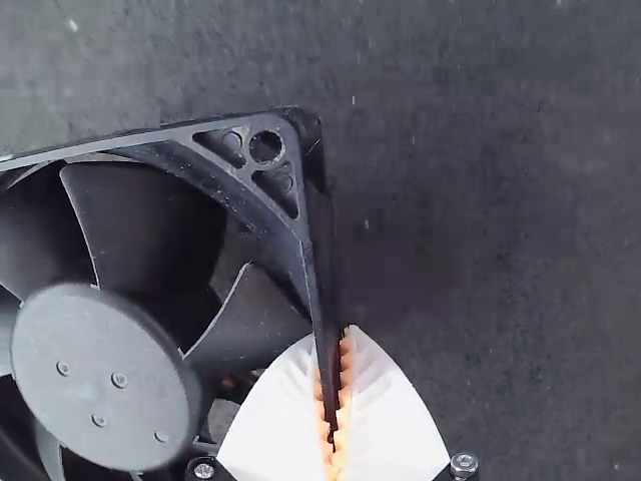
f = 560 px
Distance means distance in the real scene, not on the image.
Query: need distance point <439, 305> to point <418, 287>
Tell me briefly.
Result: Point <439, 305> and point <418, 287> sit about 0.9 cm from each other.
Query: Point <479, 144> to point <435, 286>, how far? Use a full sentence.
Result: Taking depth into account, point <479, 144> and point <435, 286> are 4.5 cm apart.
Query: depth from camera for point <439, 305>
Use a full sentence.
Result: From where the picture was taken, point <439, 305> is about 16.9 cm away.
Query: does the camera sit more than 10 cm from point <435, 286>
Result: Yes.
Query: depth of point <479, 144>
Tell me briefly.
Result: The camera sees point <479, 144> at a depth of 15.4 cm.
